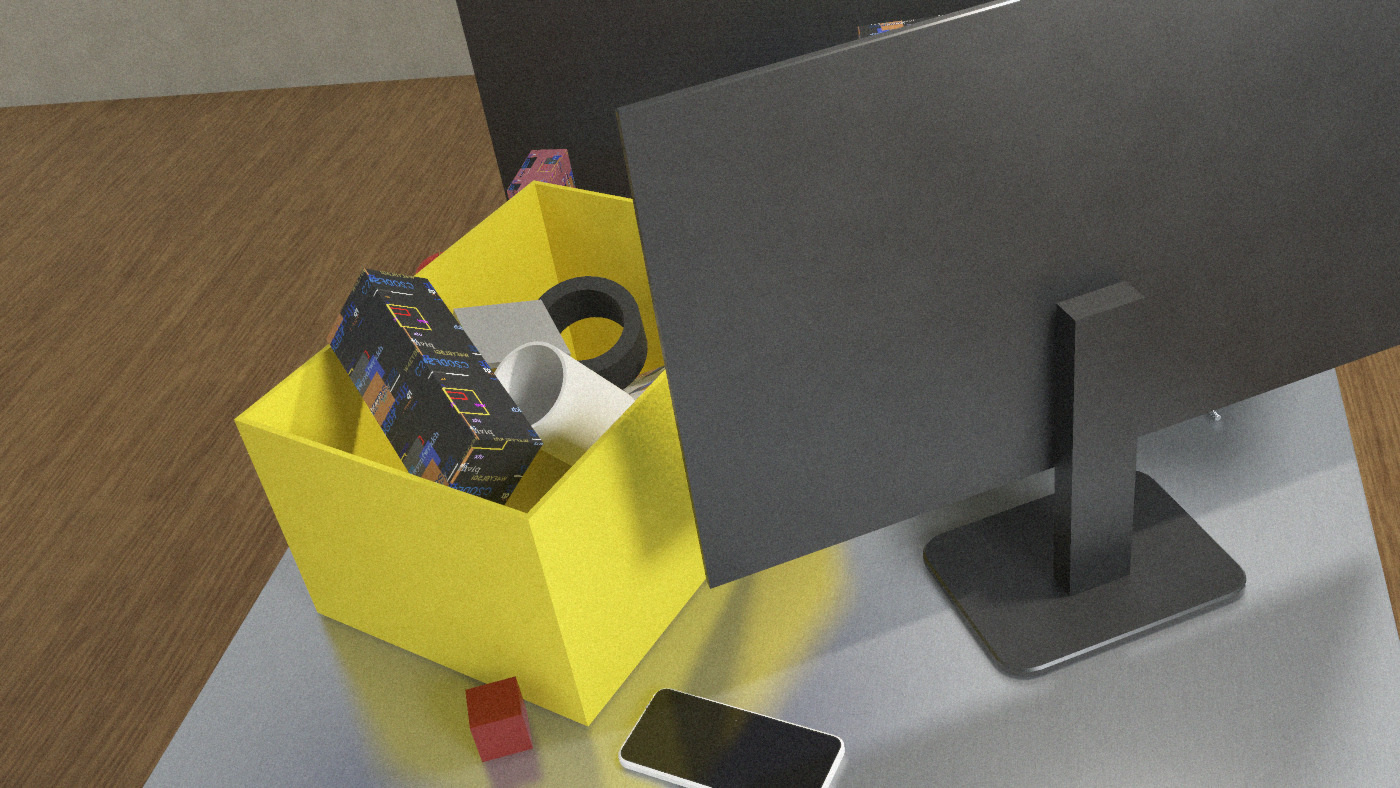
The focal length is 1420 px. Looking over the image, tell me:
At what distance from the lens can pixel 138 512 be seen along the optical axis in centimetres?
296.5

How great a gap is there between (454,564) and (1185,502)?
2.037 feet

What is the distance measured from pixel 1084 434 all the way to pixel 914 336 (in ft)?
0.549

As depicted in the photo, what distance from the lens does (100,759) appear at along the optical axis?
242.9cm

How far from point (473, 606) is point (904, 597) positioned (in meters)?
0.354

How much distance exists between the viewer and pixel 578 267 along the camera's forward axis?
55.68 inches

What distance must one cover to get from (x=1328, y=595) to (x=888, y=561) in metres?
0.347

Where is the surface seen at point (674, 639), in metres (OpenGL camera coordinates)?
(-0.021, -0.203, -1.175)

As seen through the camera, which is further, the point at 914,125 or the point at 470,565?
the point at 470,565

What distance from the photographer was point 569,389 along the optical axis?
1099 mm

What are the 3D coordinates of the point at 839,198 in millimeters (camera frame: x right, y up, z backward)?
(87, 123, -889)

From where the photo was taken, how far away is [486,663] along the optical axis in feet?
3.748

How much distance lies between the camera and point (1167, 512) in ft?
3.927

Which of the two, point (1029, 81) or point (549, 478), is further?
point (549, 478)

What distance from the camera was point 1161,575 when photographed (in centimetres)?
114.2

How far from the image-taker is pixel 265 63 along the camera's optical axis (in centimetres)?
462.9

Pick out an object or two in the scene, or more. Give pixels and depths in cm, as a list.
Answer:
- monitor [1015,284]: 97.6 cm
- tile [508,328]: 126.2 cm

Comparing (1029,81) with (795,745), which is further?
(795,745)
